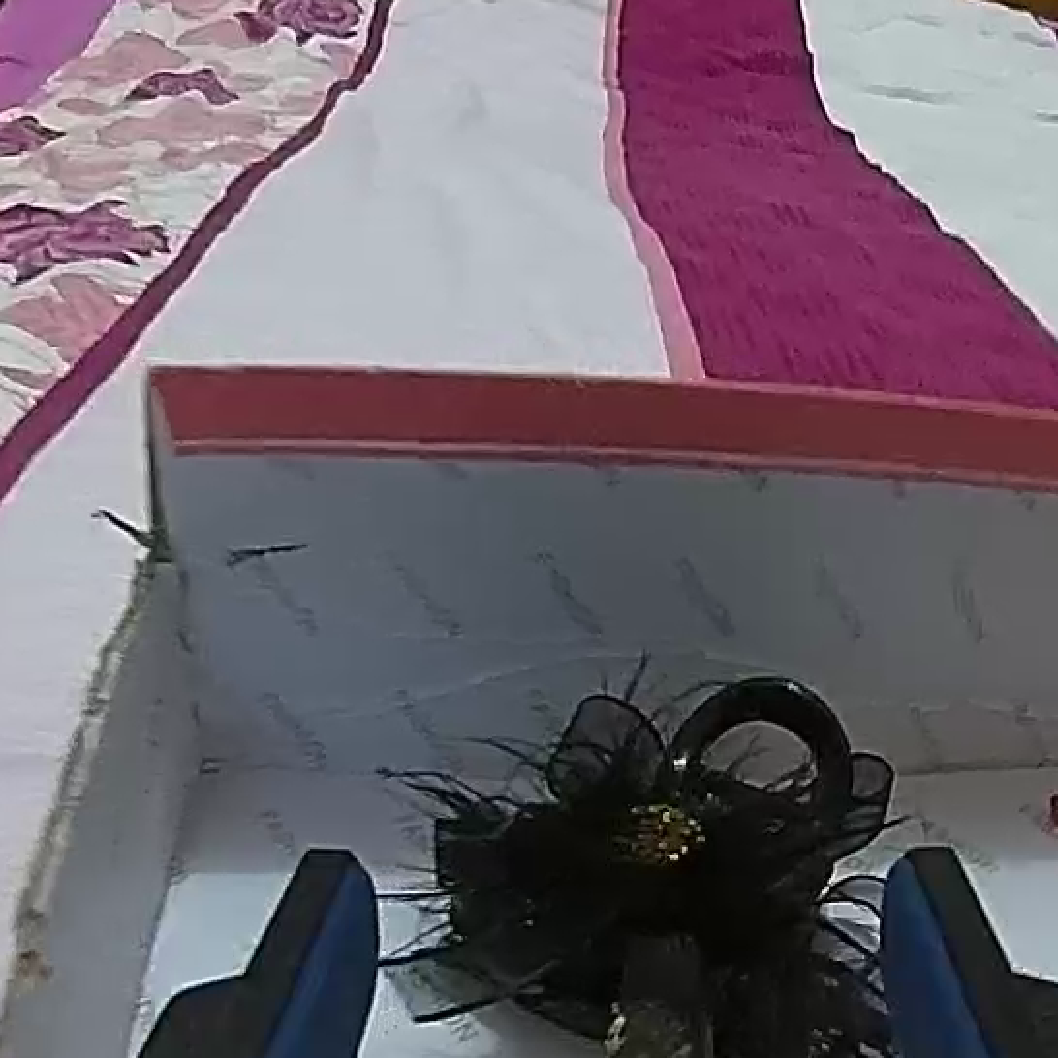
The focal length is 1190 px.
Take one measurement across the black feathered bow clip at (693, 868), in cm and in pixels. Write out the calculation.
True size ≈ 6.8 cm
Opposite edges: (589, 1040), (805, 688)
Size in pixels = √((805 - 589)² + (1040 - 688)²) = 413 px
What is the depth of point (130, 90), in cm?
75.7
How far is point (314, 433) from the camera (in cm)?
19.0
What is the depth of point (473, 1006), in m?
0.19
